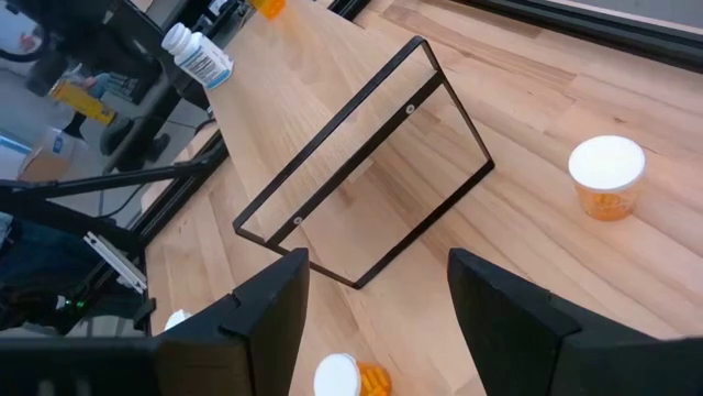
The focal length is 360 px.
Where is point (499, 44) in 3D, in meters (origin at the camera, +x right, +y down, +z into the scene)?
(0.188, -0.195, 0.444)

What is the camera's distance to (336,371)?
303 millimetres

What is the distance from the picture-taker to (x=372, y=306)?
386 mm

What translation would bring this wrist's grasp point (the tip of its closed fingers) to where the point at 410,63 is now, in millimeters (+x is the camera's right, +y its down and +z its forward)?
(34, -118, 149)

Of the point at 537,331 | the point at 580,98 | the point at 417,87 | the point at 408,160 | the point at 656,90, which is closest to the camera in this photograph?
the point at 537,331

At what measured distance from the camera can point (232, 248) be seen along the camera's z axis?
22.73 inches

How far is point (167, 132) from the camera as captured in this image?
0.975 metres

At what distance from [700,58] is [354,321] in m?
0.395

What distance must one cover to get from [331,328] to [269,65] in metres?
0.326

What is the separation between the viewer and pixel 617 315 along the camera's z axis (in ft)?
0.870

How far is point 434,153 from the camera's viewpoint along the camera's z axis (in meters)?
0.428

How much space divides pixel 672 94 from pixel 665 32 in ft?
0.199

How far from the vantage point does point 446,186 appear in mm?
399

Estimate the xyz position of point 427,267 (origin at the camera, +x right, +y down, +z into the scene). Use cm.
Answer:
(8.2, 7.0, 37.0)

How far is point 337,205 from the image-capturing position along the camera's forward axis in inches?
19.01

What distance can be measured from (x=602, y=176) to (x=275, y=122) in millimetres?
294

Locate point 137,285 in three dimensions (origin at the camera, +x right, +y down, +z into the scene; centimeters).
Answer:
(-40.6, 16.3, 68.3)

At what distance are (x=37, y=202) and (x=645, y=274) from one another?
82.6cm

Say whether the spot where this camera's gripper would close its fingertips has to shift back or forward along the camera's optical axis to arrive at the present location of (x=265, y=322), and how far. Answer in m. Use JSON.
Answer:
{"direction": "back", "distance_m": 0.043}

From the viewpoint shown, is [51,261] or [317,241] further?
[51,261]

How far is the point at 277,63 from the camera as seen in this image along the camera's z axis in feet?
1.435

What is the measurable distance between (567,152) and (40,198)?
0.780 meters

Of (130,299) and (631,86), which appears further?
(130,299)

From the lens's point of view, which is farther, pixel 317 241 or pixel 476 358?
pixel 317 241

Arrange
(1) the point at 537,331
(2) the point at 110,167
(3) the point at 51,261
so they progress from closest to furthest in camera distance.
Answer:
(1) the point at 537,331, (2) the point at 110,167, (3) the point at 51,261

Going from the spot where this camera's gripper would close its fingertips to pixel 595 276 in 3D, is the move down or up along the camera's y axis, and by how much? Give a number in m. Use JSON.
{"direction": "down", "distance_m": 0.042}

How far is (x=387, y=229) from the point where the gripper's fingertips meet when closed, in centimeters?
31.2
